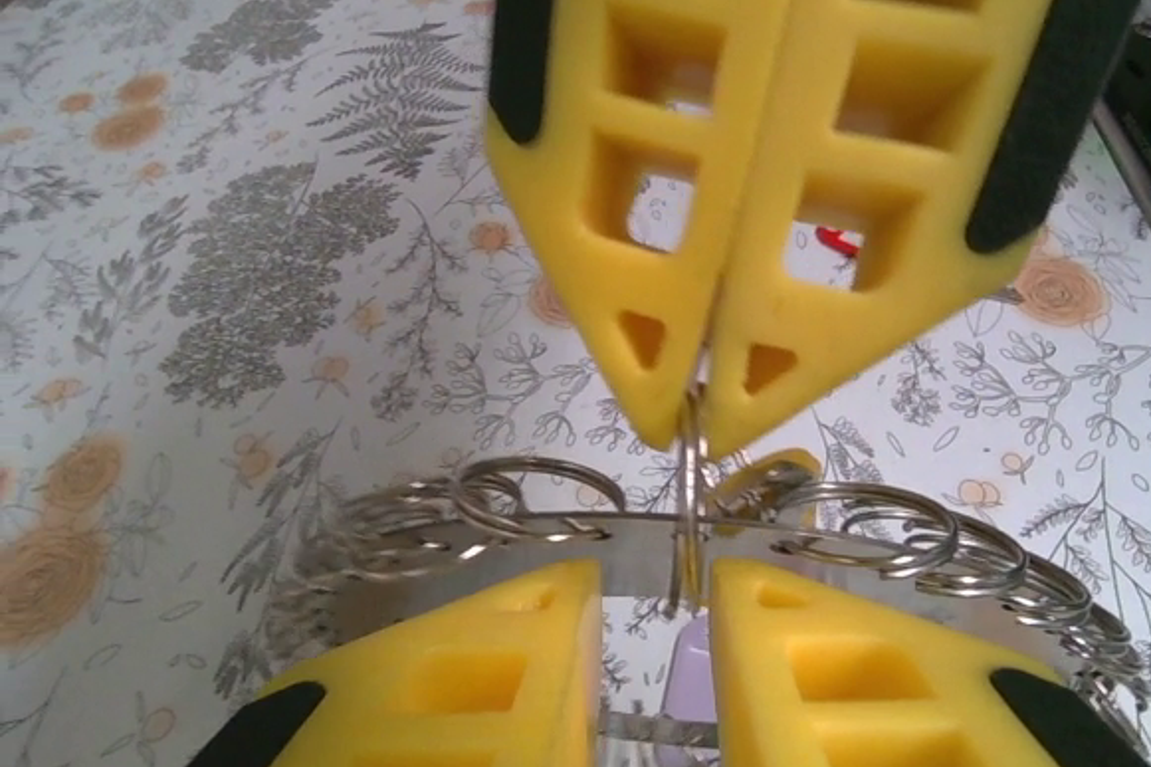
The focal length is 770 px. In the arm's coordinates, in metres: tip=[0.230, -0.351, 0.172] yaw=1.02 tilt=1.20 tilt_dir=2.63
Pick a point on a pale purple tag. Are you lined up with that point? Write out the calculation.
Pale purple tag: at (684, 696)
Where the gripper would land if lowered vertically: below the image
Gap right in the image ~ -0.004 m
Gap up in the image ~ 0.032 m
Image right, in the arm's axes = (cos(yaw), sin(yaw)) = (cos(1.02), sin(1.02)) = (0.523, 0.852)
Image up, in the arm's axes = (-sin(yaw), cos(yaw)) = (-0.852, 0.523)
Move = gap right * image right + gap up * image up = -0.004 * (0.523, 0.852) + 0.032 * (-0.852, 0.523) = (-0.029, 0.013) m
Goal = tip + move = (0.230, -0.351) + (-0.029, 0.013) = (0.201, -0.338) m
Length of the move = sqrt((-0.029)**2 + 0.013**2) = 0.032 m
Lined up (within 0.02 m)? 0.032 >= 0.02, so no
